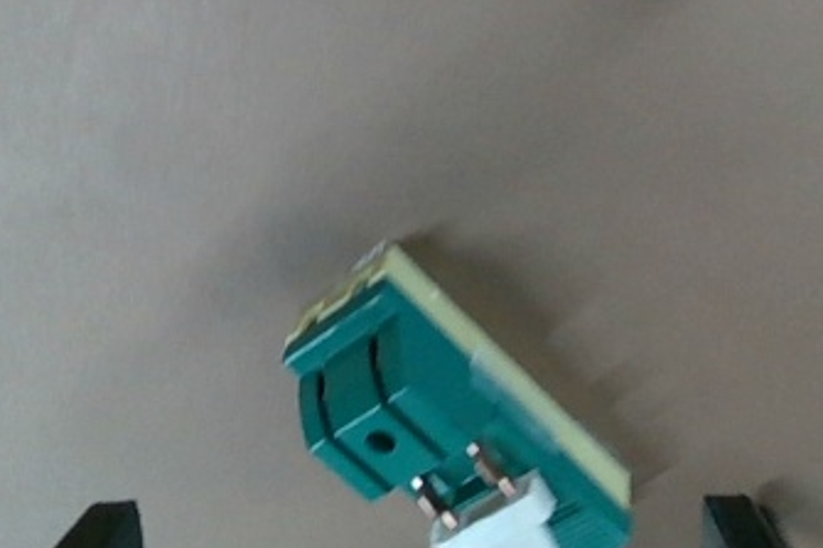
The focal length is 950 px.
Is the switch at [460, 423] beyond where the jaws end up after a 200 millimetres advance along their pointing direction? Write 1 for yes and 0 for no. 0
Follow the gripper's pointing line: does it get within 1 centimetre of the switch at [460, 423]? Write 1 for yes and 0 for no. 0
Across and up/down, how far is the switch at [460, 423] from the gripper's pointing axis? 4 millimetres to the right, 24 millimetres down
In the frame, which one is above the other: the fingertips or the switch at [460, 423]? the switch at [460, 423]
